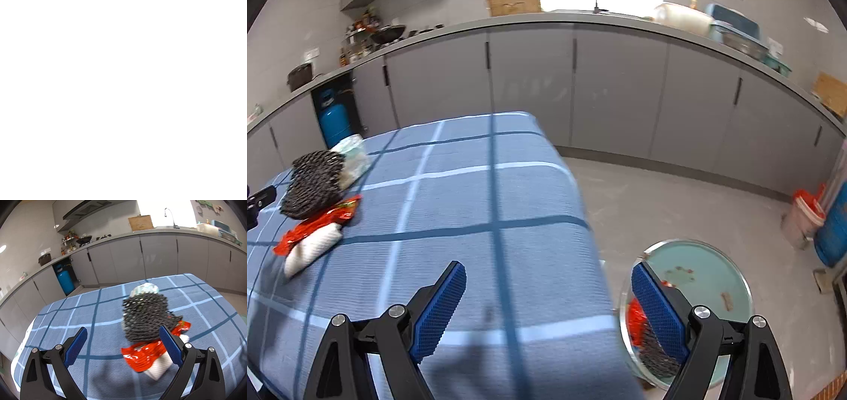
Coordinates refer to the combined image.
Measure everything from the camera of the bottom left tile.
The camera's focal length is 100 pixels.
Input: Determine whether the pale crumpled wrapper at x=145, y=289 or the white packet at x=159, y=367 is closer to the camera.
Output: the white packet
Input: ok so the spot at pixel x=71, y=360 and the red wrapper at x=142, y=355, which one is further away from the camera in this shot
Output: the red wrapper at x=142, y=355
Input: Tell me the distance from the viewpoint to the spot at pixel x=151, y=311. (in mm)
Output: approximately 179 mm
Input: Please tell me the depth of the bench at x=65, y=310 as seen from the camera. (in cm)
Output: approximately 36.1 cm
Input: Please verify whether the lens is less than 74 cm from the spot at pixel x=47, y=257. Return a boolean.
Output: false
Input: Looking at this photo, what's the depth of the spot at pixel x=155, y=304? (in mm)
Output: approximately 187 mm
